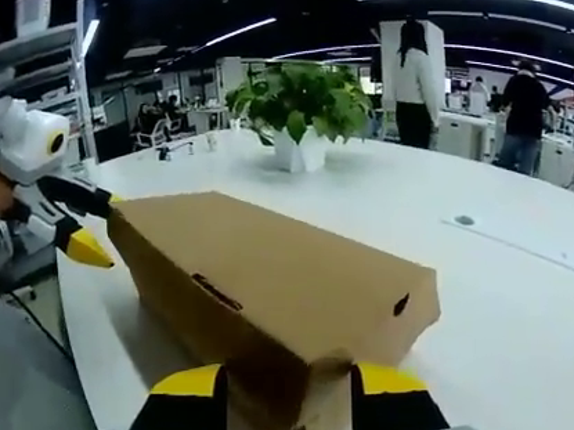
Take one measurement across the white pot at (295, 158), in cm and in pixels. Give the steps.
Actual span ≈ 14.1 cm
Edge pixels: (276, 153), (327, 147)
Span in pixels = √((327 − 276)² + (153 − 147)²) = 51 px
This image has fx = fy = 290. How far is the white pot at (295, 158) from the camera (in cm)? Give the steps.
Depth = focal length × actual span / span in pixels = 290 × 14.1 / 51 = 80.2 cm
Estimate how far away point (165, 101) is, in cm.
551.5
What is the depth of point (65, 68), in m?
2.215
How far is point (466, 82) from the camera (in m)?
4.484
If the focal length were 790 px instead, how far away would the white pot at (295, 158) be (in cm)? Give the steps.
Depth = focal length × actual span / span in pixels = 790 × 14.1 / 51 = 218.4 cm
